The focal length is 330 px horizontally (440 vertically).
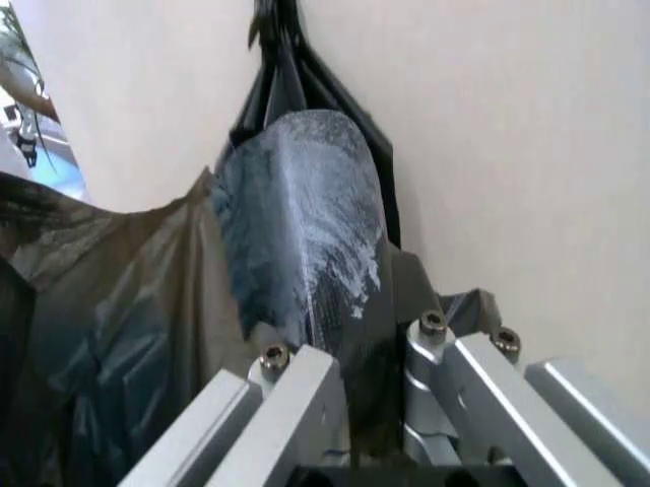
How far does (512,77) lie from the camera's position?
318 millimetres

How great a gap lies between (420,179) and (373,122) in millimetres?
77

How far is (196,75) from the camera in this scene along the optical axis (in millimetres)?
477

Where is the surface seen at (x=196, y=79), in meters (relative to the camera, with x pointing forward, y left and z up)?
(0.479, 0.182, 0.183)

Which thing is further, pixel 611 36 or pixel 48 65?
pixel 48 65

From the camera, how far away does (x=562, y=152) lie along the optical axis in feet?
1.058

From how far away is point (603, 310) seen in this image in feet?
1.173

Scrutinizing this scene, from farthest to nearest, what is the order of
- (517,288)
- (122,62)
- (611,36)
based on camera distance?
(122,62) → (517,288) → (611,36)

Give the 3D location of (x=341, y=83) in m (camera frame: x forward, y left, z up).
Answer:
(0.393, -0.024, 0.146)

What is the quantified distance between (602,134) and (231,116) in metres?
0.434

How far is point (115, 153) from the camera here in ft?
2.051

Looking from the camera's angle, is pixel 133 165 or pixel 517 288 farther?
pixel 133 165

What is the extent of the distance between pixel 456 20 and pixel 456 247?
18.9cm

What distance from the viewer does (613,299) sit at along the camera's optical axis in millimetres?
349

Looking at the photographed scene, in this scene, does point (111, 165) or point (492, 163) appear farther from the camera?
point (111, 165)

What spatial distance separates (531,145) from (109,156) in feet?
2.291

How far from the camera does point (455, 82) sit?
1.119 ft

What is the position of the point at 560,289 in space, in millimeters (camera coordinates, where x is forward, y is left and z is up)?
(369, -270, -36)

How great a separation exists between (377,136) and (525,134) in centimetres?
14.9

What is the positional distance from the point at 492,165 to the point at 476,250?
80 millimetres

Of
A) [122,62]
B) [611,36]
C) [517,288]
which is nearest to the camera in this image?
[611,36]

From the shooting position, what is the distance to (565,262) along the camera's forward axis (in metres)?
0.357

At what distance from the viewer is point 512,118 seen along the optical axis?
1.083ft
